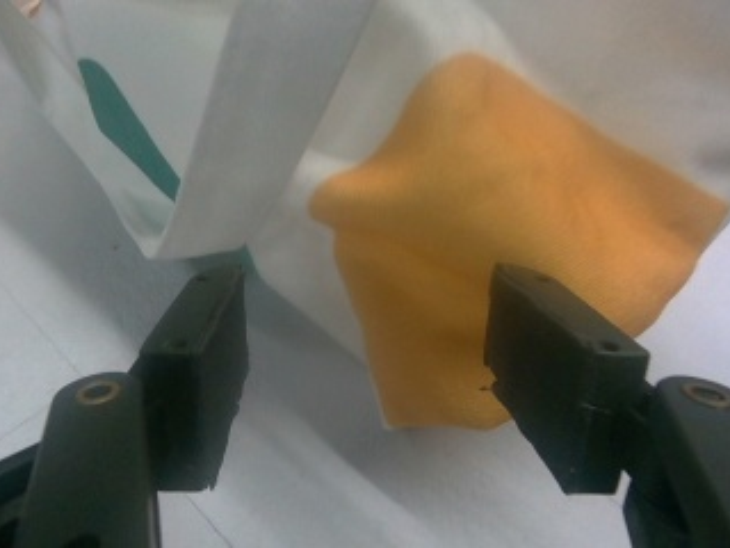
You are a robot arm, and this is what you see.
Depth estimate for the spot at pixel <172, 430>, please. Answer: Around 7.0 cm.
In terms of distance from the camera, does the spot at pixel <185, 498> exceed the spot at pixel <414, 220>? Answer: Yes.
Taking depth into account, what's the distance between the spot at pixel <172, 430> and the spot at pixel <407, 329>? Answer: Around 6.2 cm.
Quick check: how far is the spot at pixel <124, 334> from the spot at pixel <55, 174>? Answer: Around 11.2 cm.
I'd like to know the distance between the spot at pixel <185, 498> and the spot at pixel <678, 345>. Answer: Around 20.5 cm.
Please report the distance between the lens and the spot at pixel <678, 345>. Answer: Around 22.1 cm.
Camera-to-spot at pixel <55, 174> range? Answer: Around 23.9 cm.
